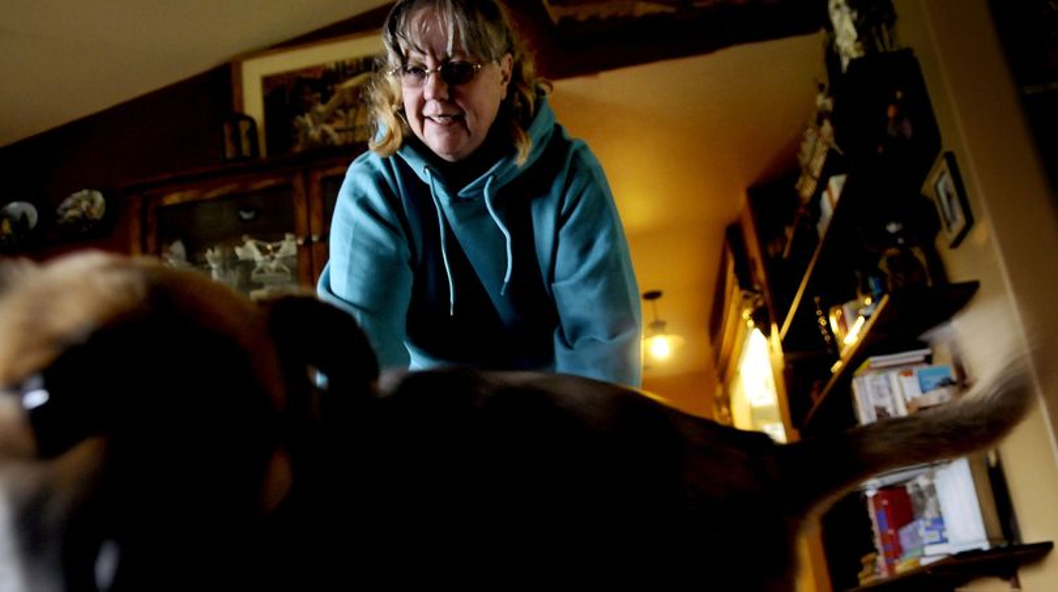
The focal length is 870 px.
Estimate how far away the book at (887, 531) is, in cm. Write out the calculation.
Edges: (880, 488), (895, 572)
True size ~ 27.0 cm
Apparent size = sqrt((895 - 880)**2 + (572 - 488)**2) = 85 px
Depth = focal length * true size / apparent size = 870 * 27.0 / 85 = 276.4 cm
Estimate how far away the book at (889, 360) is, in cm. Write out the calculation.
Edges: (859, 366), (932, 354)
True size ~ 22.3 cm
Apparent size = sqrt((932 - 859)**2 + (366 - 354)**2) = 74 px
Depth = focal length * true size / apparent size = 870 * 22.3 / 74 = 262.2 cm
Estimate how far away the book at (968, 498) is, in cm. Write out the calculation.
Edges: (963, 457), (963, 550)
True size ~ 23.9 cm
Apparent size = 550 - 457 = 93 px
Depth = focal length * true size / apparent size = 870 * 23.9 / 93 = 223.6 cm
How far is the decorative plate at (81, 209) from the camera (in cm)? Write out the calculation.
Edges: (55, 211), (107, 211)
True size ~ 20.0 cm
Apparent size = 107 - 55 = 52 px
Depth = focal length * true size / apparent size = 870 * 20.0 / 52 = 334.6 cm
